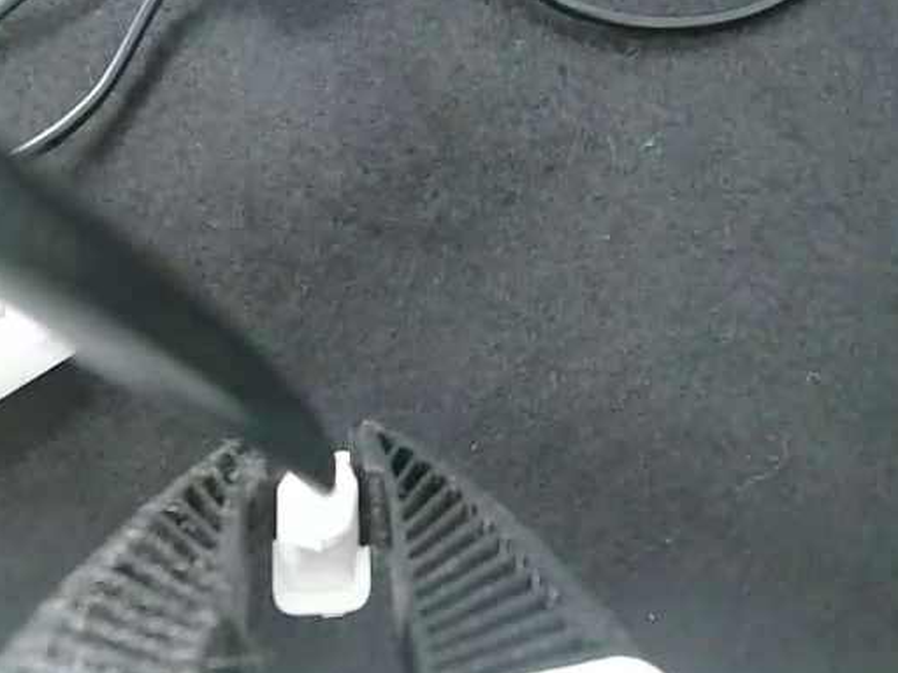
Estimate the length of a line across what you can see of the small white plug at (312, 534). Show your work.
Real size ≈ 1.2 cm
Edge pixels: (275, 534), (359, 534)
Size in pixels = 359 − 275 = 84 px
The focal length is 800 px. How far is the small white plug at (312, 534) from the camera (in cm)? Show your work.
Depth = focal length × real size ÷ size in pixels = 800 × 1.2 ÷ 84 = 11.4 cm
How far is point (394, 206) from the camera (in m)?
0.18
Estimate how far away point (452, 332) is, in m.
0.18
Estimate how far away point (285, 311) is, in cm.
18.0
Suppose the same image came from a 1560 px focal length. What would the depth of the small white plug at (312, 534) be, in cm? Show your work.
Depth = focal length × real size ÷ size in pixels = 1560 × 1.2 ÷ 84 = 22.3 cm
